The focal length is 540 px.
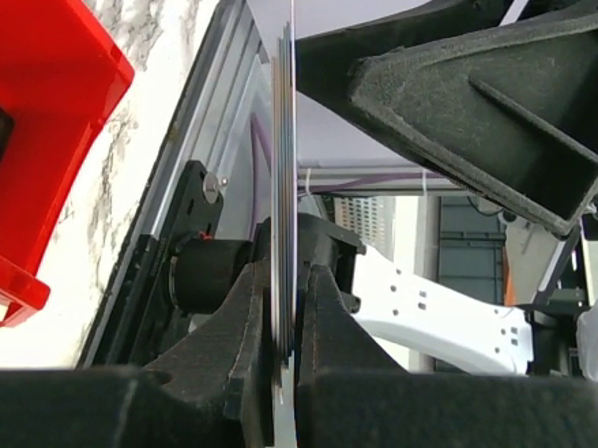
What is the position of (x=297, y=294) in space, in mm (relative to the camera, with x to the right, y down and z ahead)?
(0, 15, 116)

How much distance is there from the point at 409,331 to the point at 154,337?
0.643ft

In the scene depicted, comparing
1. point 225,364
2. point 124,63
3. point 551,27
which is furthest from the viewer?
point 124,63

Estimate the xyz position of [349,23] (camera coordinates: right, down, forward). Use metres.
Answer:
(0.055, -0.218, 0.574)

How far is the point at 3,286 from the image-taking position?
0.631ft

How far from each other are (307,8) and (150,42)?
0.704ft

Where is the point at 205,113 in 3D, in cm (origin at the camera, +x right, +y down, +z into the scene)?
(-8.8, -10.4, 50.1)

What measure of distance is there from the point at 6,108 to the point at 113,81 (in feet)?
0.223

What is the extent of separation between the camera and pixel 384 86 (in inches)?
5.24

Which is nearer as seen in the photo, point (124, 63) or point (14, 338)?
point (124, 63)

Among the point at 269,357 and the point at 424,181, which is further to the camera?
the point at 424,181

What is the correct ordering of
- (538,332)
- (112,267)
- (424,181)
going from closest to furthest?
(112,267)
(538,332)
(424,181)

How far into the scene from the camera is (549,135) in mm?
153

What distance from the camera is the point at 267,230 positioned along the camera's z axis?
399 mm

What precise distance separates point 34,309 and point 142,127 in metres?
0.227

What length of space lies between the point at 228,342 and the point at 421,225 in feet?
8.731

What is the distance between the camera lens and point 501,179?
0.155 meters

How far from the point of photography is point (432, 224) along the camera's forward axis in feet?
8.720

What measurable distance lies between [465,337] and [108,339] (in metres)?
0.273

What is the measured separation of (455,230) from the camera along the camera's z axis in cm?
258.7

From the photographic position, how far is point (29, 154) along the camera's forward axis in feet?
0.900

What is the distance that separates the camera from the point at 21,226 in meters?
0.256

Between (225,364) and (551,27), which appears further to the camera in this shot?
(551,27)
